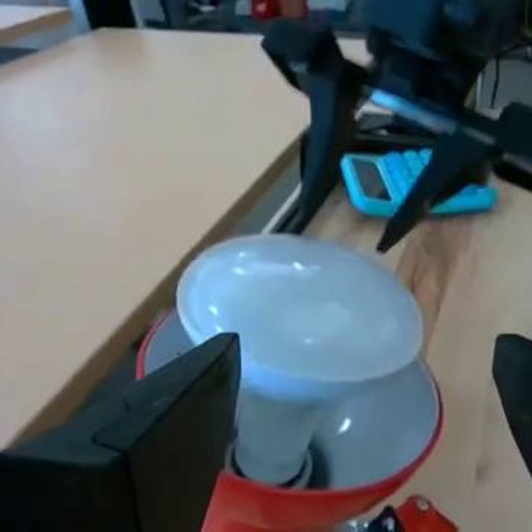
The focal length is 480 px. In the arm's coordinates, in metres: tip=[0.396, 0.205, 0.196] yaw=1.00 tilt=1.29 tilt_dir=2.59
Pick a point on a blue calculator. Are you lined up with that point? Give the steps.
Blue calculator: at (379, 176)
Where the gripper would land if lowered vertically: below the image
Gap right in the image ~ 0.037 m
Gap up in the image ~ 0.405 m
Image right, in the arm's axes = (cos(yaw), sin(yaw)) = (cos(1.00), sin(1.00)) = (0.540, 0.841)
Image up, in the arm's axes = (-sin(yaw), cos(yaw)) = (-0.841, 0.540)
Move = gap right * image right + gap up * image up = 0.037 * (0.540, 0.841) + 0.405 * (-0.841, 0.540) = (-0.321, 0.250) m
Goal = tip + move = (0.396, 0.205) + (-0.321, 0.250) = (0.075, 0.455) m
Distance to move = sqrt((-0.321)**2 + 0.250**2) = 0.407 m
Lined up (within 0.02 m)? 0.407 >= 0.02, so no
